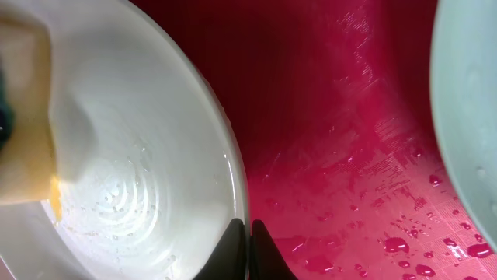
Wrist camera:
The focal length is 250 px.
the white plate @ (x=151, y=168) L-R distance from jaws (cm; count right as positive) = -4.7
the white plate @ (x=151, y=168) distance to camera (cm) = 12.4
